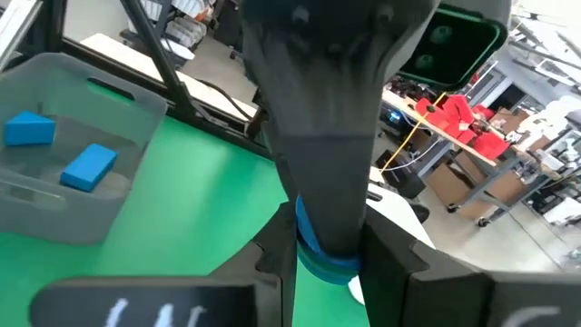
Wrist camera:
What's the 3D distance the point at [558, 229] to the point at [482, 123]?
3.56 m or so.
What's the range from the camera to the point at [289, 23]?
Estimated at 0.09 m.
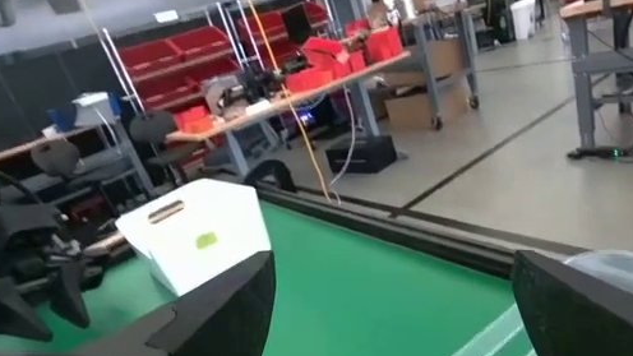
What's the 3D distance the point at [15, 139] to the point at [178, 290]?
3.87 m or so.
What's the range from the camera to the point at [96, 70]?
Estimated at 3.89 m.
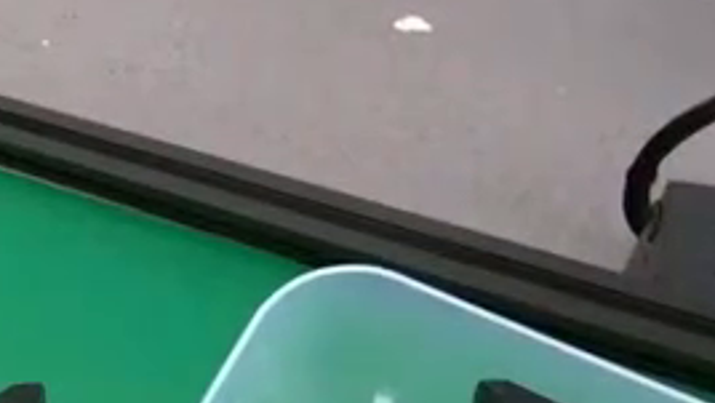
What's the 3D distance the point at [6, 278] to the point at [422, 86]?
1.21 m or so.
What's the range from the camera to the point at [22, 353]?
Estimated at 0.27 m.
